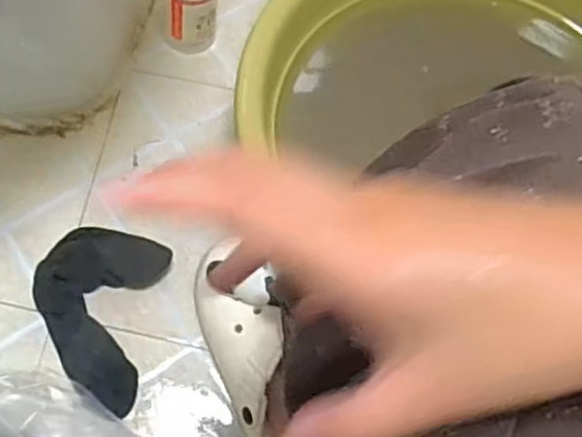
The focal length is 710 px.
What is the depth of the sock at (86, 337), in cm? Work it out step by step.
Endpoints: (152, 240), (108, 410)
Real size ≈ 17.6 cm
Apparent size = √((152 − 108)² + (410 − 240)²) = 176 px
Depth = focal length × real size / apparent size = 710 × 17.6 / 176 = 71.0 cm
